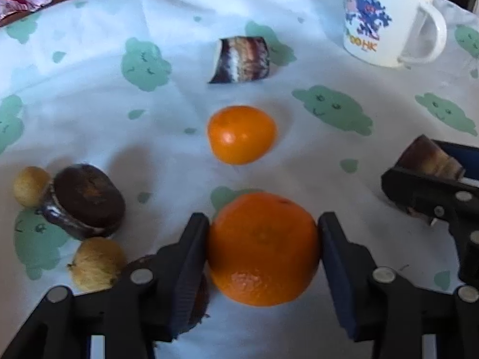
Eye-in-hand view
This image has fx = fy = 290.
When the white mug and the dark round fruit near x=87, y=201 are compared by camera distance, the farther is the white mug.
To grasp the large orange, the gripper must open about 1.6 inches.
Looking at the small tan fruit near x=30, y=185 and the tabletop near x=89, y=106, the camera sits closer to the small tan fruit.
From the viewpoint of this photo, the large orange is 3.8 inches away.
